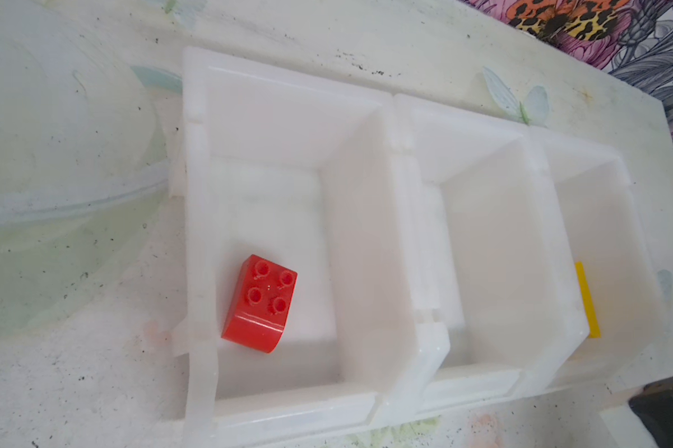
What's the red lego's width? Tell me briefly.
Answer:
Around 3.3 cm across.
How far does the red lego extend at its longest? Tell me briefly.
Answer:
4.8 cm.
